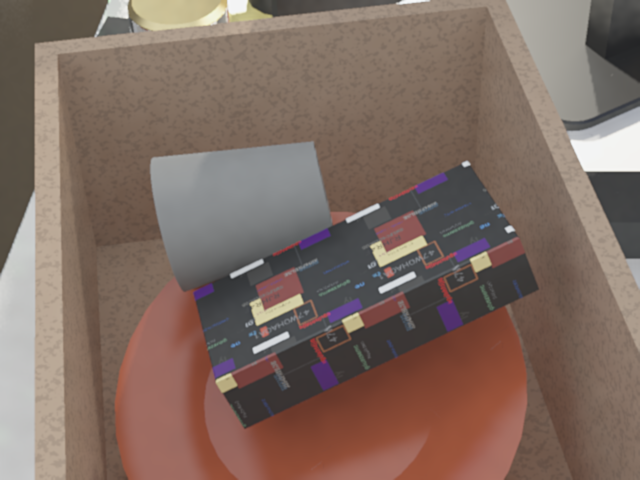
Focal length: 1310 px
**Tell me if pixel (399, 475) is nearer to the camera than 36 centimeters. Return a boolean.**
false

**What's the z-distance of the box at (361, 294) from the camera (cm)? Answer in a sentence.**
The box at (361, 294) is at a depth of 68.4 centimeters.

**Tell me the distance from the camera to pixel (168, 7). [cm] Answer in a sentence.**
From the lens, pixel (168, 7) is about 95.4 centimeters away.

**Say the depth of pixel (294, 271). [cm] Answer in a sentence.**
The depth of pixel (294, 271) is 72.2 centimeters.

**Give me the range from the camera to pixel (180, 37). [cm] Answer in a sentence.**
The photo places pixel (180, 37) at a depth of 82.3 centimeters.

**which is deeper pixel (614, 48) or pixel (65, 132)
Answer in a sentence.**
Checking pixel (614, 48) against pixel (65, 132), the farther from the camera turns out to be pixel (614, 48).

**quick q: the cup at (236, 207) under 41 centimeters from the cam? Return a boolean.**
false

